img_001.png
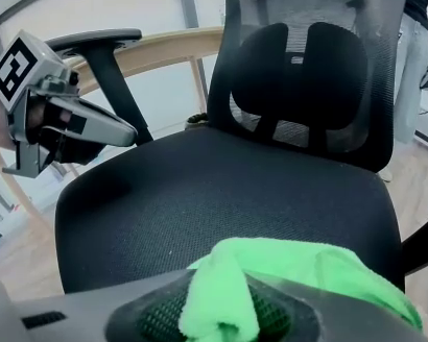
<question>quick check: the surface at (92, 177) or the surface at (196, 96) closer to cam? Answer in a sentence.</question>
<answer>Of the surface at (92, 177) and the surface at (196, 96), the shallower in depth is the surface at (92, 177).</answer>
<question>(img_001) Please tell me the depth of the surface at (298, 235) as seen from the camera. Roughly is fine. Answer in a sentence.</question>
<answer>From where the picture was taken, the surface at (298, 235) is about 135 mm away.</answer>
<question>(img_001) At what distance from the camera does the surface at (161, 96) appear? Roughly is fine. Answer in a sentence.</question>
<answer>The camera sees the surface at (161, 96) at a depth of 1455 mm.</answer>
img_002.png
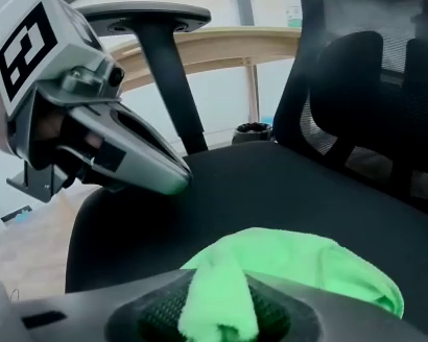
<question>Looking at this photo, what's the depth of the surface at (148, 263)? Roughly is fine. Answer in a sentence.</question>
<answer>Seen from the camera, the surface at (148, 263) lies at a depth of 127 mm.</answer>
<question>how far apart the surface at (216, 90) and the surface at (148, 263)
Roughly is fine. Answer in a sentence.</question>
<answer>The actual distance between the surface at (216, 90) and the surface at (148, 263) is close to 1535 mm.</answer>
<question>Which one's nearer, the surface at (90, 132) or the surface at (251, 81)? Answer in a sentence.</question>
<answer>In this photo, of the surface at (90, 132) and the surface at (251, 81), the one closer to the camera is the surface at (90, 132).</answer>
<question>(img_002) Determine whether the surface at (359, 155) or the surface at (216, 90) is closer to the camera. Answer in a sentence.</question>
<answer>Between the surface at (359, 155) and the surface at (216, 90), the one that comes first in depth is the surface at (359, 155).</answer>
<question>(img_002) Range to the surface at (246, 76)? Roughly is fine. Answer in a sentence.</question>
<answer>Along the camera's viewing axis, the surface at (246, 76) is 1367 mm out.</answer>
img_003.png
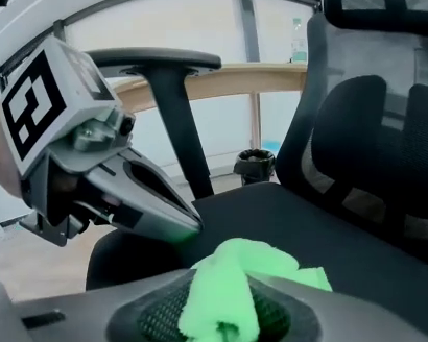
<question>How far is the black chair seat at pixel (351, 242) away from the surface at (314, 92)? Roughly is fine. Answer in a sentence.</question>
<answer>A straight line from the black chair seat at pixel (351, 242) to the surface at (314, 92) would be 344 mm long.</answer>
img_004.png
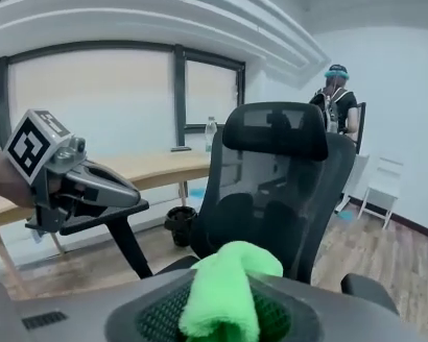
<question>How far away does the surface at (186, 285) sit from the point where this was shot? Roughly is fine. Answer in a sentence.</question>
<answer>The camera sees the surface at (186, 285) at a depth of 79 mm.</answer>
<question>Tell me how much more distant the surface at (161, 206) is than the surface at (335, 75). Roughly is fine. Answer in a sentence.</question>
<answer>From the camera, the surface at (161, 206) is more distant than the surface at (335, 75) by 597 mm.</answer>
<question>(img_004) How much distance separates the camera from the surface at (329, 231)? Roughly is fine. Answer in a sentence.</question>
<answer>The estimated depth of the surface at (329, 231) from the camera is 1465 mm.</answer>
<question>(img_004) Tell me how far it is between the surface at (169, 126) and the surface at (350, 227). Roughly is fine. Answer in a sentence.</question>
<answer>In the real scene, the surface at (169, 126) and the surface at (350, 227) are separated by 2440 mm, point to point.</answer>
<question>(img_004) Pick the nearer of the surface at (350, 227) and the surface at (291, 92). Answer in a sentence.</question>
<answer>Between the surface at (350, 227) and the surface at (291, 92), the lens is nearest to the surface at (350, 227).</answer>
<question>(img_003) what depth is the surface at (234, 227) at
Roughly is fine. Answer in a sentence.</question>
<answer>The z-distance from the camera to the surface at (234, 227) is 246 mm.</answer>
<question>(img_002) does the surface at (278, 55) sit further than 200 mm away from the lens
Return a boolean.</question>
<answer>true</answer>
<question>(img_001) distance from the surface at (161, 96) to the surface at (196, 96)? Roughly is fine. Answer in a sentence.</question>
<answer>The segment joining the surface at (161, 96) and the surface at (196, 96) has a length of 362 mm.</answer>
